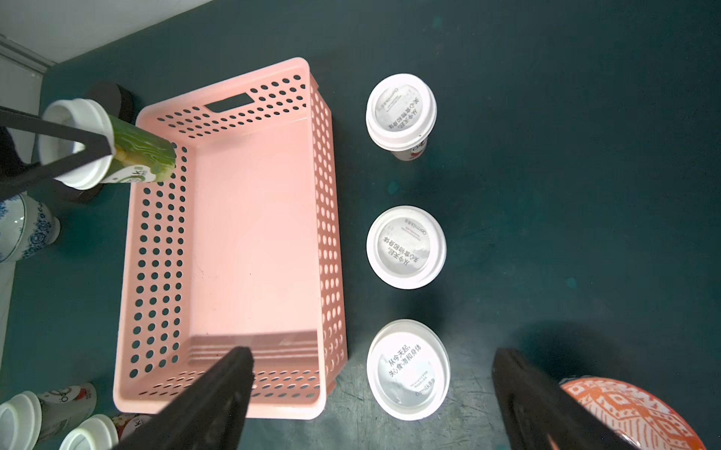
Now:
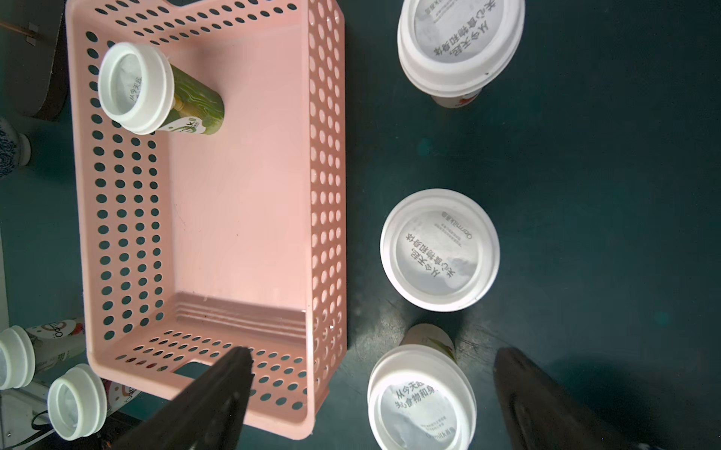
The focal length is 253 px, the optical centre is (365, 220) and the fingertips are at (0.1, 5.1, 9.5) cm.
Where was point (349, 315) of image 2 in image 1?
[348, 325]
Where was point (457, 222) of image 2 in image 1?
[415, 224]
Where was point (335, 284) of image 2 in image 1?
[335, 295]
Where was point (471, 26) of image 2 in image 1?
[407, 112]
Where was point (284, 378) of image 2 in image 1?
[296, 383]
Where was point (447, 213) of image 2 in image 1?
[408, 220]
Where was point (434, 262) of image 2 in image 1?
[404, 255]
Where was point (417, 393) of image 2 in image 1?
[404, 358]
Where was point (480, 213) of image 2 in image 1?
[429, 217]
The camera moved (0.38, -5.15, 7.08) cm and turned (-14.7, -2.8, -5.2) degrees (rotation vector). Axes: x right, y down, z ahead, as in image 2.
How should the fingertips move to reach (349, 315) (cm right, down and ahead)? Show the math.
Match in image 1: (348, 325)
Lens distortion: small
Without the rotation = (348, 325) rotated by (14.7, 2.8, 5.2) degrees = (355, 253)
Shift in y = 253 - 315 = -62 px
Pixels from centre = 253 - 220 = 33 px
Depth = (focal length * move down - pixels from centre * move ahead) / shift = (253 * (-5.15) - 33 * 7.08) / (-62) = (-1302.95 - 233.64) / (-62) = -1536.59 / (-62) = 24.8 cm
Right of the camera ≈ -1.6 cm
Down from the camera ≈ 8.7 cm
From the fingertips = (right, down, depth) - fingertips = (-1.6, 8.7, 24.8) - (0.1, 5.1, 9.5) = (-1.7, 3.6, 15.3) cm
Between the fingers? no
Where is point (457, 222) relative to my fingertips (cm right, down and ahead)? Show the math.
Match in image 1: (415, 224)
Lens distortion: small
Without the rotation = (415, 224) rotated by (14.7, 2.8, 5.2) degrees = (432, 163)
Shift in y = 163 - 222 = -59 px
Pixels from centre = 163 - 220 = -57 px
Depth = (focal length * move down - pixels from centre * move ahead) / shift = (253 * (-5.15) - (-57) * 7.08) / (-59) = (-1302.95 - (-403.56)) / (-59) = -899.39 / (-59) = 15.2 cm
Right of the camera = (x - centre x) * depth / focal length = (457 - 365) * 15.2 / 253 = 5.5 cm
Down from the camera = (y - centre y) * depth / focal length = (222 - 220) * 15.2 / 253 = 0.1 cm
From the fingertips = (right, down, depth) - fingertips = (5.5, 0.1, 15.2) - (0.1, 5.1, 9.5) = (5.4, -5.0, 5.7) cm
Between the fingers? no
